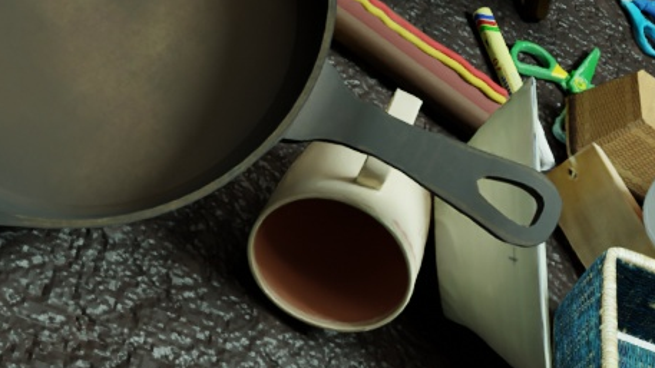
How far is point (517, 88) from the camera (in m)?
0.911
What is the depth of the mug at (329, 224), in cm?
68.5
